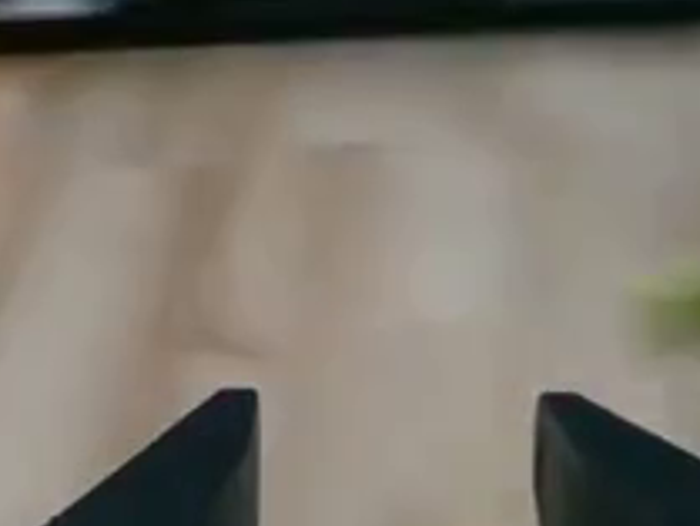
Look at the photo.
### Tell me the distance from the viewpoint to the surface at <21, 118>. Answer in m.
0.528 meters from the camera.

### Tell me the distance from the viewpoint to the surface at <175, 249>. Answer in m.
0.448 meters from the camera.

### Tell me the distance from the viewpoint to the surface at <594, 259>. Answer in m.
0.423 meters from the camera.

